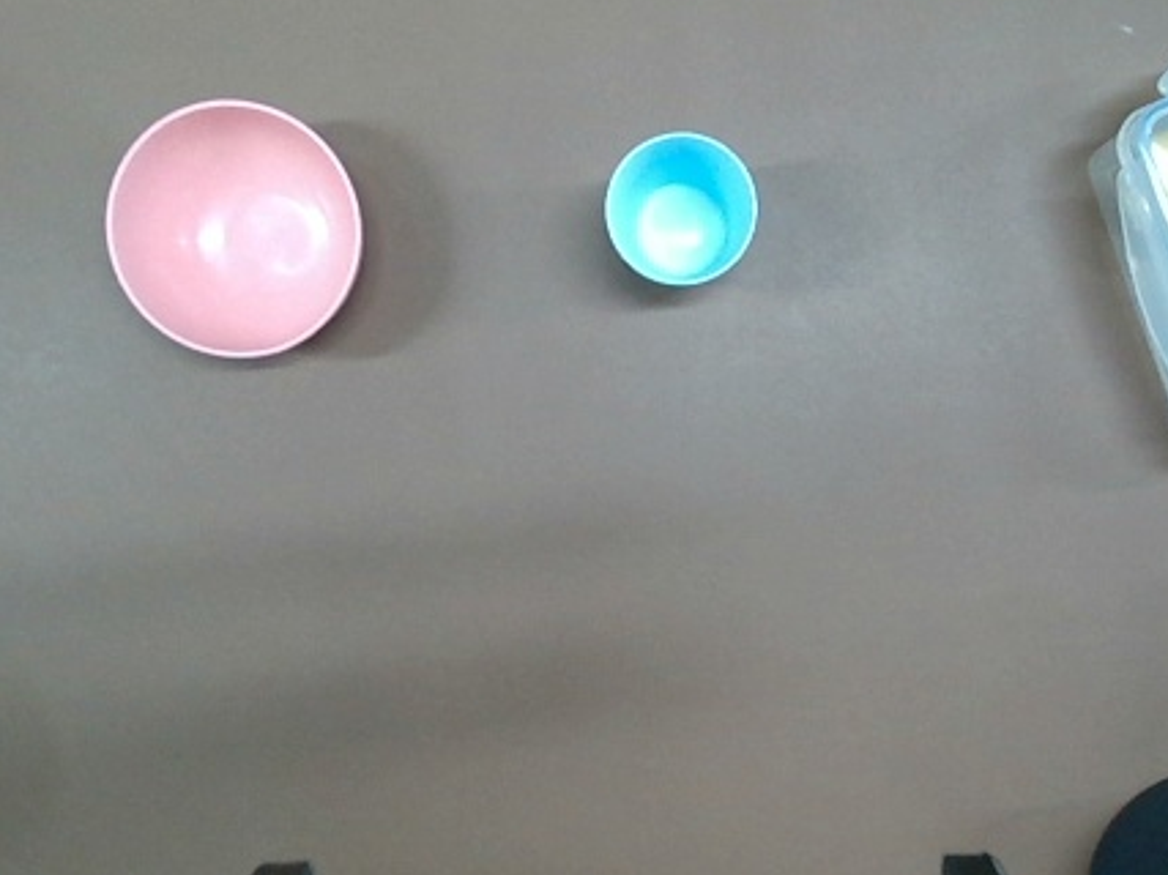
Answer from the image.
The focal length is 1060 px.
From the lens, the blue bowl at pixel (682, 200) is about 60.9 centimeters away.
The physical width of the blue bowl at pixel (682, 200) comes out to 8.1 centimeters.
